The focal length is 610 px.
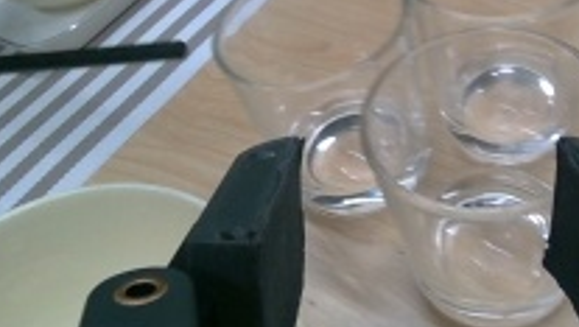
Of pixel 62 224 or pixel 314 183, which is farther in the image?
pixel 314 183

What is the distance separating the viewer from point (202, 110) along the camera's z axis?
1.095ft

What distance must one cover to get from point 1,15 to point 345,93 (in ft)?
1.13

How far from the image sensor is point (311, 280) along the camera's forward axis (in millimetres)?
249

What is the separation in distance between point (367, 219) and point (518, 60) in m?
0.10

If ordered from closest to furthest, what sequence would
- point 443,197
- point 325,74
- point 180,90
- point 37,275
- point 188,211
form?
point 188,211
point 37,275
point 443,197
point 325,74
point 180,90

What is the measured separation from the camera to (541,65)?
18.9cm

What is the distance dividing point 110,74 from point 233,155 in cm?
11.6

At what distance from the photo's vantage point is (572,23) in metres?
0.19

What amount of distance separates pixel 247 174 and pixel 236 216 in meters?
0.01

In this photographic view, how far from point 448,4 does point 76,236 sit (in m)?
0.17

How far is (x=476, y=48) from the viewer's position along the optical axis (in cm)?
19.6

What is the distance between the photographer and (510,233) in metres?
0.16

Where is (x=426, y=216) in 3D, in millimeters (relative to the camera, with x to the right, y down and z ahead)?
(37, 14, 162)

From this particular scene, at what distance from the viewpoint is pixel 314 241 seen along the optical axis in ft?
0.85

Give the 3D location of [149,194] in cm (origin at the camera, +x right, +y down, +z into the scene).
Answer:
(-3.8, 0.9, 17.9)

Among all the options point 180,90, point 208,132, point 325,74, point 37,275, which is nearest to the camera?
point 37,275

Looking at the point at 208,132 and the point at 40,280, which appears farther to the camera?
the point at 208,132

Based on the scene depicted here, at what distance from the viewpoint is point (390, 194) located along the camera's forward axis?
0.17m

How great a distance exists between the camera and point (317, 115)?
0.21 meters

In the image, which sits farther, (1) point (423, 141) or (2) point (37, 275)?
(1) point (423, 141)

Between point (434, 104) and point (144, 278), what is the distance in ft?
0.53

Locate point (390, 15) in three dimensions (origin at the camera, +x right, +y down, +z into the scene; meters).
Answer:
(0.040, -0.059, 0.236)
